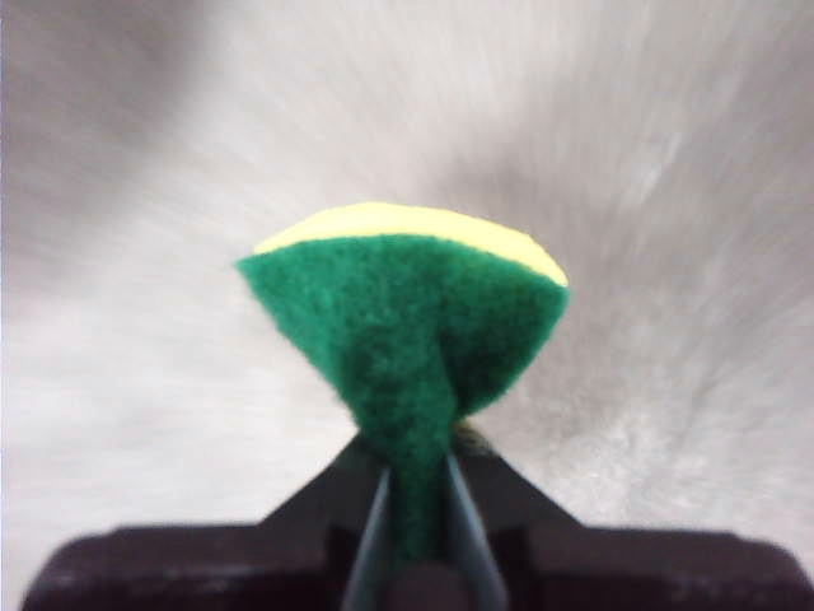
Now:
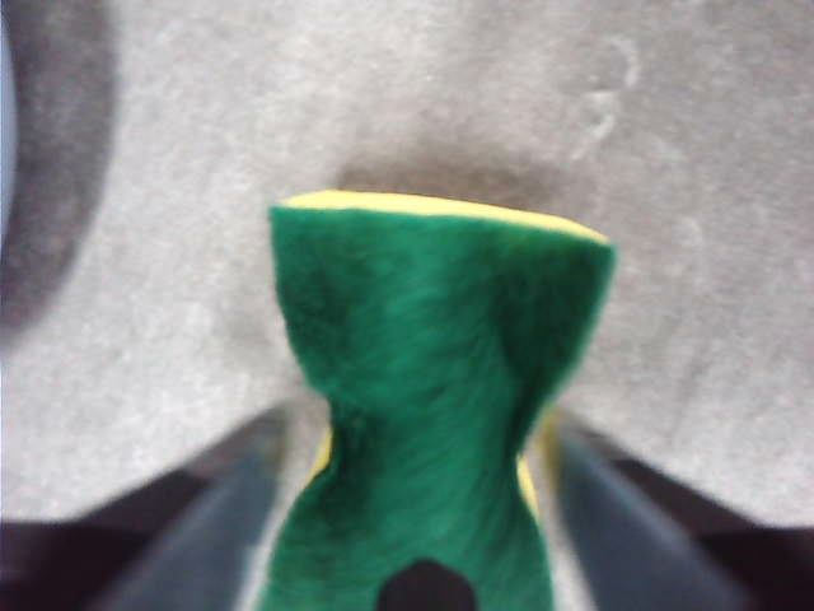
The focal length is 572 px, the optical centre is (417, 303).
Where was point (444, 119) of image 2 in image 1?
[544, 170]
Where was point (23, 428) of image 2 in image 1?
[195, 364]
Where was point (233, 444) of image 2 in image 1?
on the gripper
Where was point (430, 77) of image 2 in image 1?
[537, 139]
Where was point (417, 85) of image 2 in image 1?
[527, 144]
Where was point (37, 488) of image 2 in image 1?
[196, 411]
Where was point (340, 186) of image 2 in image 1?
[459, 211]
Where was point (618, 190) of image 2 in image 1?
[670, 237]
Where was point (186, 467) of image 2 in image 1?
on the gripper
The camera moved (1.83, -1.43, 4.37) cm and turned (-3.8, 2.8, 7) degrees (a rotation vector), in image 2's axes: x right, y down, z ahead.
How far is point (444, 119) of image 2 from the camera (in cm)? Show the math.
Same point in image 1: (544, 170)
Lens distortion: small
With the camera's turn undone = (544, 170) rotated by (3.8, -2.8, -7) degrees = (498, 118)
Parallax in x = 498 - 444 = 54 px
Pixels from centre = 498 - 417 = 81 px
Depth = (focal length * move right - pixels from centre * move ahead) / parallax = (572 * 1.83 - 81 * 4.37) / 54 = (1046.76 - 353.97) / 54 = 692.79 / 54 = 12.8 cm
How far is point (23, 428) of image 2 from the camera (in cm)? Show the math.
Same point in image 1: (195, 364)
Lens distortion: small
With the camera's turn undone = (195, 364) rotated by (3.8, -2.8, -7) degrees = (171, 355)
Parallax in x = 171 - 23 = 148 px
Pixels from centre = 171 - 417 = -246 px
Depth = (focal length * move right - pixels from centre * move ahead) / parallax = (572 * 1.83 - (-246) * 4.37) / 148 = (1046.76 - (-1075.02)) / 148 = 2121.78 / 148 = 14.3 cm
